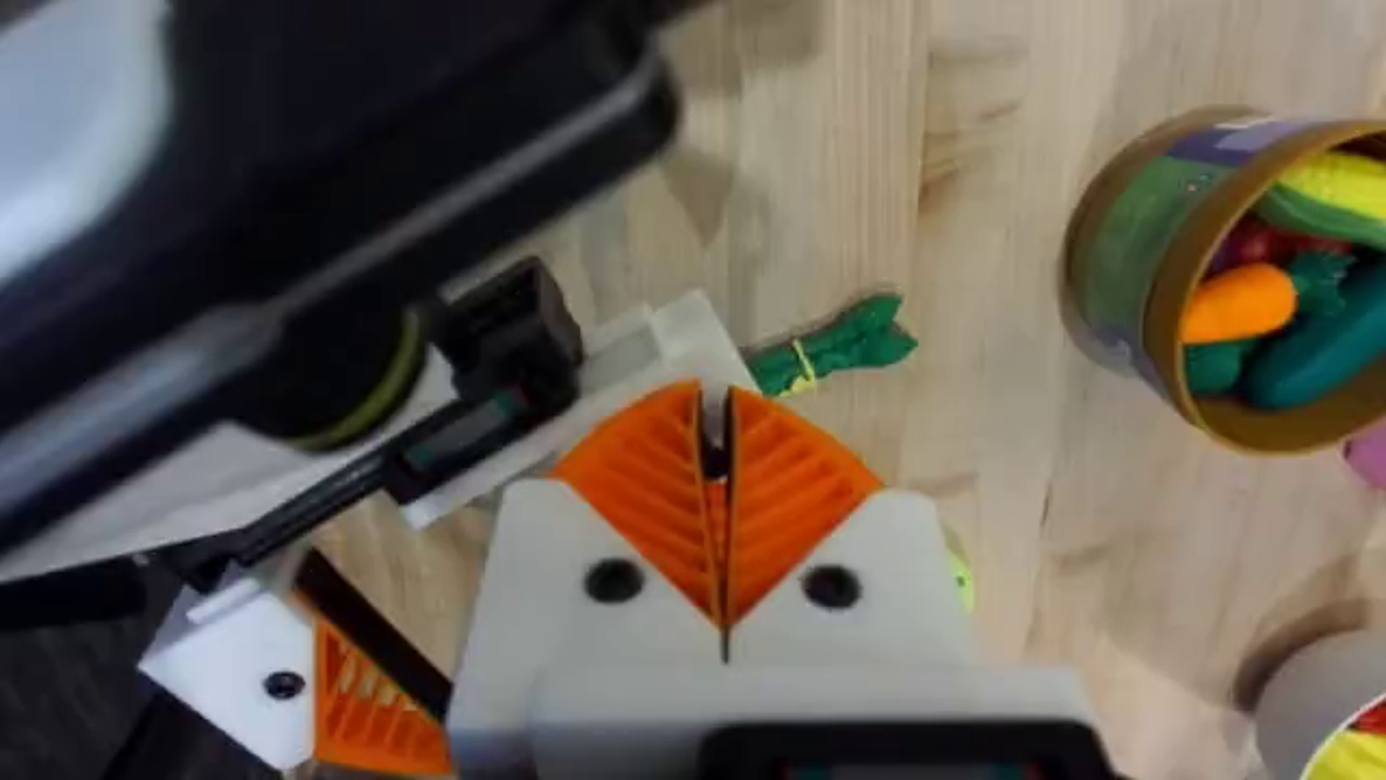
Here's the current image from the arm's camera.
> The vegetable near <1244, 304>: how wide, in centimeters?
2.8
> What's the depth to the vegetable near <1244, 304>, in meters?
0.318
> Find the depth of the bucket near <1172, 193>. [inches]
12.9
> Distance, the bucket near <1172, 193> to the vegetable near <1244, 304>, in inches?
2.1
